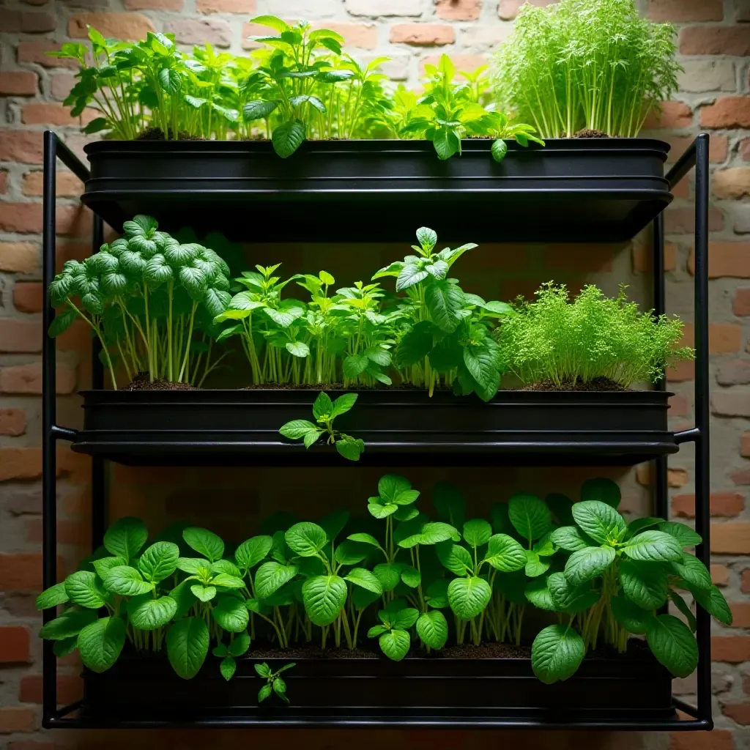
How long do you think the black plastic trough planter at pixel column 379, row 425 is?

around 0.8 m

would the black metal shelving unit at pixel column 398, row 720 be more than 2 m across
(Y/N)

N

Please work out how wide the vertical garden shelf at pixel column 474, row 436 is.

around 0.9 m

What is the longest dimension of the top shelf planter at pixel column 383, row 187?

around 0.8 m

Give me a length estimate for the bottom shelf planter at pixel column 382, row 688.

around 0.8 m

